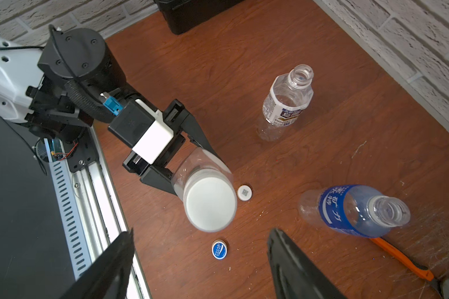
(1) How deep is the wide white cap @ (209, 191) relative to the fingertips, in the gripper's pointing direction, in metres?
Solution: 0.054
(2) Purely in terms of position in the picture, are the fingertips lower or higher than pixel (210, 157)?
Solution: Lower.
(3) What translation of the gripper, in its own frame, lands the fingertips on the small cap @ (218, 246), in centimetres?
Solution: right 3.1, down 28.0, forward 19.3
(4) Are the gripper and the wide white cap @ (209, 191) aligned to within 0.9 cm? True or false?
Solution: False.
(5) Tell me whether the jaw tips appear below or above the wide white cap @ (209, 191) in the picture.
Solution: Below.
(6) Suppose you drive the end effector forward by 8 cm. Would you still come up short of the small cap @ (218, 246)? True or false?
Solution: True.
